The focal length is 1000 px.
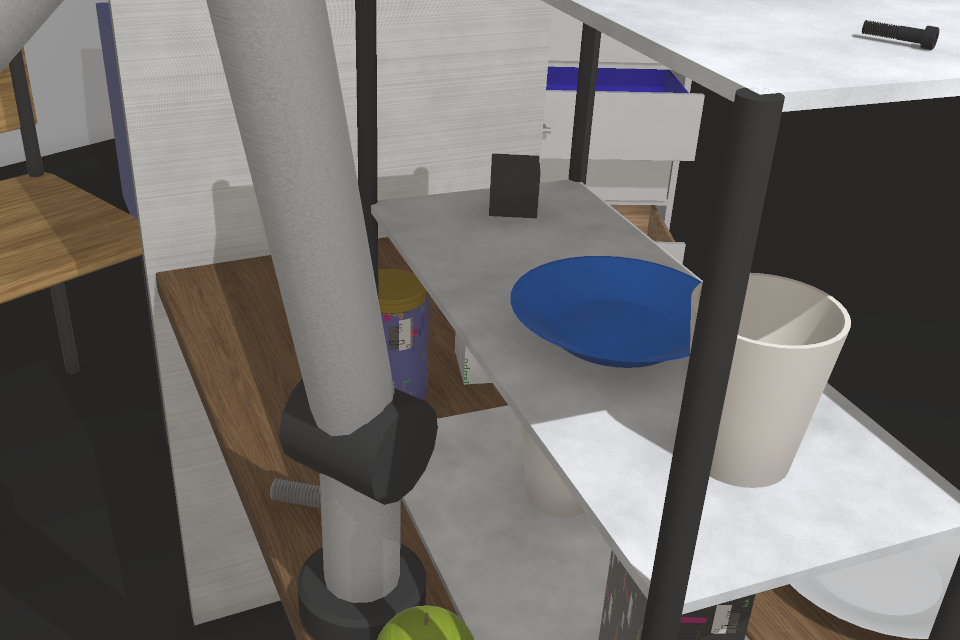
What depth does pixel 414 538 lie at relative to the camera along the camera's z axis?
873mm

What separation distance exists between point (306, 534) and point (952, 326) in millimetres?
2173

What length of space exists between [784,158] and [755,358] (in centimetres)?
329.5

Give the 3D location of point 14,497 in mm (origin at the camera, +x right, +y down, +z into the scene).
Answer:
(-852, 325, 1832)

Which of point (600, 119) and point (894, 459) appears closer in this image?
point (894, 459)

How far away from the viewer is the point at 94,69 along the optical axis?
332.6 centimetres

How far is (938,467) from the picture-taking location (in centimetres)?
203.6

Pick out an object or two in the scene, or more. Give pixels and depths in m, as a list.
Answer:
- plate (608, 309): 0.713 m
- bolt (903, 33): 0.415 m

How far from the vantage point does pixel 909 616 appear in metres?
0.811

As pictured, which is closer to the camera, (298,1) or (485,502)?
(298,1)

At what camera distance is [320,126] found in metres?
0.534

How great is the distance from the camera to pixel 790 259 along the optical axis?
2.862 meters

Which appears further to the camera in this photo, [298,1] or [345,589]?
[345,589]

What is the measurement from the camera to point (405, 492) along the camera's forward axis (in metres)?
0.713

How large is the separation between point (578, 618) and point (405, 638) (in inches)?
6.50

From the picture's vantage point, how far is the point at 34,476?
6.188ft

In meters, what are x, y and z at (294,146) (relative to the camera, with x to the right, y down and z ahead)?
(-0.099, -0.093, 0.534)

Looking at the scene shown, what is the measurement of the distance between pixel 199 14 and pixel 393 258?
39.1 centimetres
